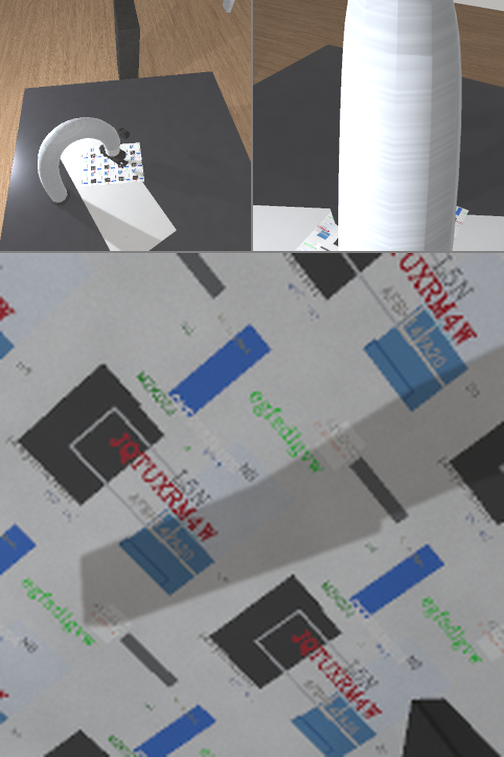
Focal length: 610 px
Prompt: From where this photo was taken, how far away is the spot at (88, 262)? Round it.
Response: Around 11 cm.

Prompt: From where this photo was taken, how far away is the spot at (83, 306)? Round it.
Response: Around 12 cm.

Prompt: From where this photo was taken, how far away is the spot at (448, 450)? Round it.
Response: Around 15 cm.

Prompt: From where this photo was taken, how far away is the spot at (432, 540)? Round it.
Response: Around 16 cm.

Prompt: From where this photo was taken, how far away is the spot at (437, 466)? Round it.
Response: Around 15 cm.

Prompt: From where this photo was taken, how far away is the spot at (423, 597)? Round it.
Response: Around 16 cm.

